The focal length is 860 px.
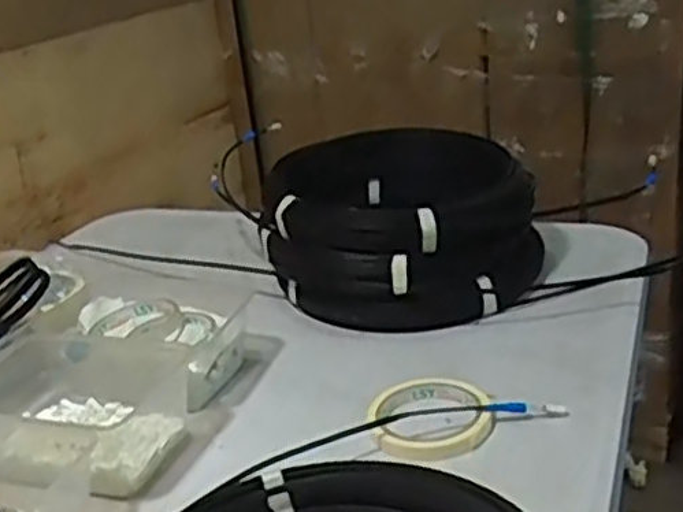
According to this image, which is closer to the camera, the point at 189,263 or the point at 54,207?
the point at 189,263

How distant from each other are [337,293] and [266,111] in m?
0.985

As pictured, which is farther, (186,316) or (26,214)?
(26,214)

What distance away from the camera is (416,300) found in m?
0.795

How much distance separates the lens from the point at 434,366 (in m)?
0.736

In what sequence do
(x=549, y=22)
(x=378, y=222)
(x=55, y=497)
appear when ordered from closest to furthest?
(x=55, y=497), (x=378, y=222), (x=549, y=22)

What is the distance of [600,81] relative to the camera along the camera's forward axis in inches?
58.96

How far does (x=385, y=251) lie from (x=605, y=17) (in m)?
0.842

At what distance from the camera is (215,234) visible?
3.661ft

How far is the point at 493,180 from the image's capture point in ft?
2.921

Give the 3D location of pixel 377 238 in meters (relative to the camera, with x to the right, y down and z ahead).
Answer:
(0.032, -0.015, 0.776)

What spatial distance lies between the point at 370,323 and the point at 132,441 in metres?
0.262

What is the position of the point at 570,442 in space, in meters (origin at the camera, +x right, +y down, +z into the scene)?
(0.171, 0.140, 0.639)

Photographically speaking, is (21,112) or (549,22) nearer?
(21,112)

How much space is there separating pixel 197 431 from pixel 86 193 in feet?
2.488

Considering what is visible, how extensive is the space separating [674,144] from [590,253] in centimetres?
65.2

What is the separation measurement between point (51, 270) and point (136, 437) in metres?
0.275

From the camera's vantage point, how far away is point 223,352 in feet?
2.470

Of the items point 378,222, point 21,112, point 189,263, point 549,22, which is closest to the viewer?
point 378,222

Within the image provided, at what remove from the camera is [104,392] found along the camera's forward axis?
760mm

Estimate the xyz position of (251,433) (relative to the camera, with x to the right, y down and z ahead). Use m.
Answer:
(-0.072, 0.142, 0.690)

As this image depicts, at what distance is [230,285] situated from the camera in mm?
941

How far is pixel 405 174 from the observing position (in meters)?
0.962
